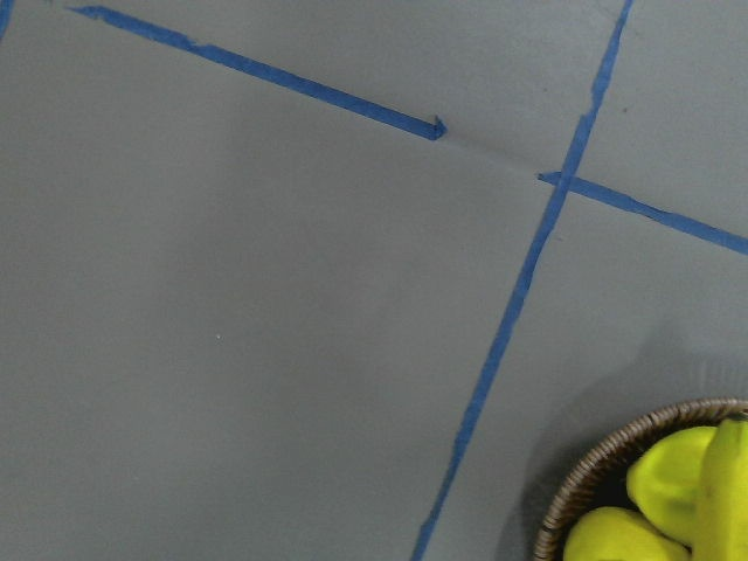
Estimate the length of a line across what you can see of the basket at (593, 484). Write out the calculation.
True span ≈ 13.2 cm
Opposite edges: (537, 539), (704, 398)
Apparent span = √((704 − 537)² + (539 − 398)²) = 219 px
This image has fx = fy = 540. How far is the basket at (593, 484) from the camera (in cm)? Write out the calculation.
Distance = focal length × true span ÷ apparent span = 540 × 13.2 ÷ 219 = 32.5 cm
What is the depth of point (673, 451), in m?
0.32
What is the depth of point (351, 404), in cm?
37.2
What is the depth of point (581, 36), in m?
0.36
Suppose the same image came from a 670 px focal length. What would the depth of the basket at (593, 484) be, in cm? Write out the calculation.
Distance = focal length × true span ÷ apparent span = 670 × 13.2 ÷ 219 = 40.4 cm
